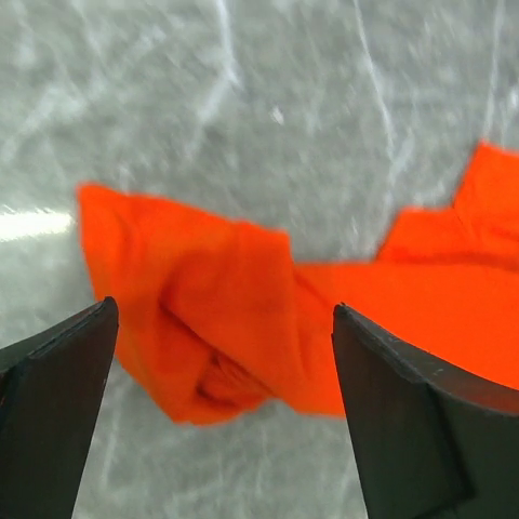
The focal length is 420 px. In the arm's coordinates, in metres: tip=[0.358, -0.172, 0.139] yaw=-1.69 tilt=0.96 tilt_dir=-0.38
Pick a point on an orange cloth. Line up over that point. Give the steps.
Orange cloth: at (478, 281)
Going straight down, the gripper lands at: (169, 298)
Gap right in the image ≈ 0.231 m
Gap up in the image ≈ 0.012 m
Image right, in the arm's axes = (cos(yaw), sin(yaw)) = (cos(-1.69), sin(-1.69)) = (-0.119, -0.993)
Image up, in the arm's axes = (-sin(yaw), cos(yaw)) = (0.993, -0.119)
Move = gap right × image right + gap up × image up = 0.231 × (-0.119, -0.993) + 0.012 × (0.993, -0.119) = (-0.016, -0.231) m
Goal = tip + move = (0.358, -0.172) + (-0.016, -0.231) = (0.342, -0.403) m
Distance to move = √((-0.016)² + (-0.231)²) = 0.232 m
Lined up before moving (within 0.02 m)? 0.232 ≥ 0.02, so no
